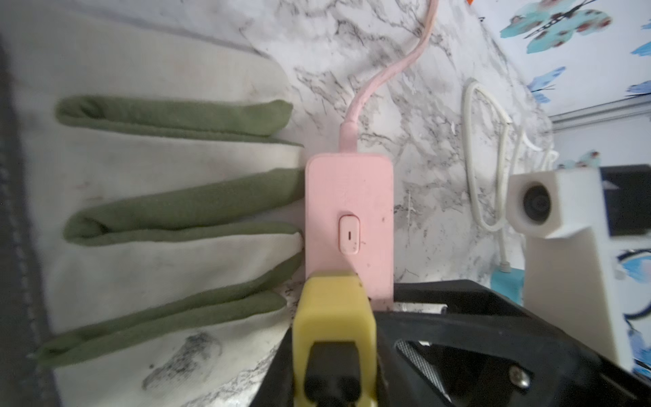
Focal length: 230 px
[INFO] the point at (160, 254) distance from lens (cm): 8.6
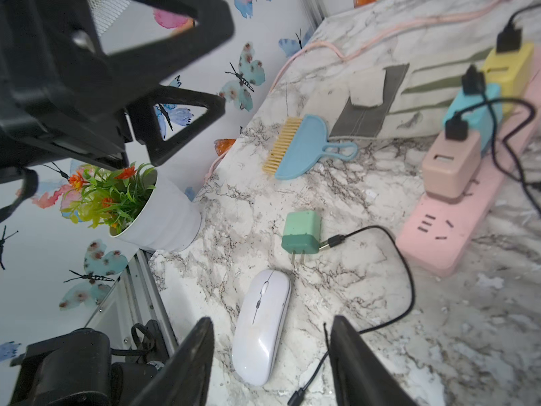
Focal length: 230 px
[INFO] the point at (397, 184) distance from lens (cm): 26.5
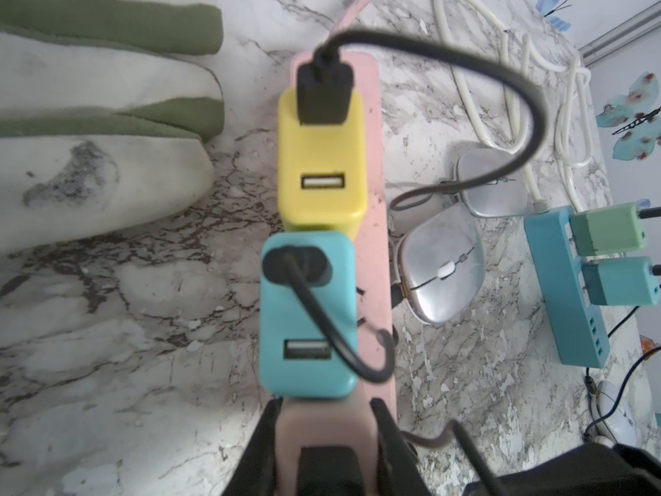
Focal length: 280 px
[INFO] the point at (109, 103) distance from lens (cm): 9.9
